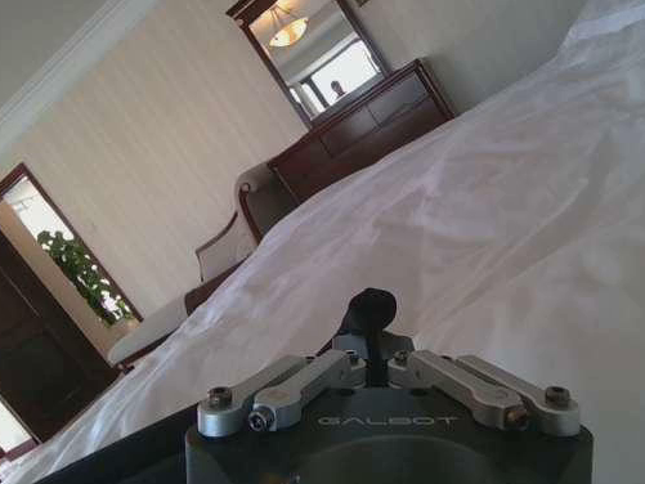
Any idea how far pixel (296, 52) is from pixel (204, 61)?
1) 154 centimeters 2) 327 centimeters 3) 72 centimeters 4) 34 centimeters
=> 3
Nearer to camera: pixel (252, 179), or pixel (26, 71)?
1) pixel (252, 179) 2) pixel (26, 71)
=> 1
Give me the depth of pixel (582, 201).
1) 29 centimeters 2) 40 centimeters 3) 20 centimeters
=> 2
